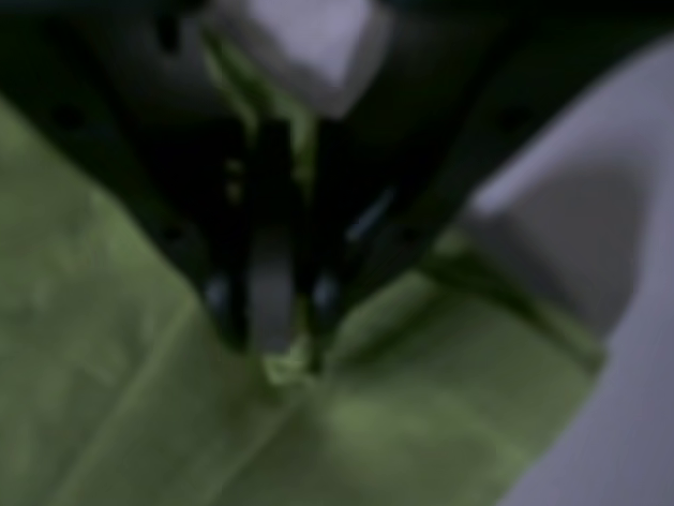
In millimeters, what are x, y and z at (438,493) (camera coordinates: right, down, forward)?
(22, 52, 122)

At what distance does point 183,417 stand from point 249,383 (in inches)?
0.71

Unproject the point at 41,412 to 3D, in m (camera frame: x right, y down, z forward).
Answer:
(-0.076, 0.041, 0.137)

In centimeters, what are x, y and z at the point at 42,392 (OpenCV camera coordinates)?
(-7.6, 3.6, 13.8)

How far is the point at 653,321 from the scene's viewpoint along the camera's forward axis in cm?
12.5

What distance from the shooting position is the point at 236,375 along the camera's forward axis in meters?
0.135

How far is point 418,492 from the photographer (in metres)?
0.123

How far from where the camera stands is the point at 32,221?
149 mm

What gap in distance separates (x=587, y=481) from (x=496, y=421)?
0.75 inches

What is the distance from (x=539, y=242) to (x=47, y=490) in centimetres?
13.2

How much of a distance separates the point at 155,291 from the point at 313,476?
62 mm

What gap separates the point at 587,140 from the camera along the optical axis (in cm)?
13.6

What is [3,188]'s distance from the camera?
0.494 ft

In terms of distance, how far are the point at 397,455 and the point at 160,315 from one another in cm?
6.9

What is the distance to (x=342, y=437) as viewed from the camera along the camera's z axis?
12.8cm

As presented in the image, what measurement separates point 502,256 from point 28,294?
124 millimetres

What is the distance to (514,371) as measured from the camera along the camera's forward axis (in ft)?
0.407

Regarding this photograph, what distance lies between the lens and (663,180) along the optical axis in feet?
0.432
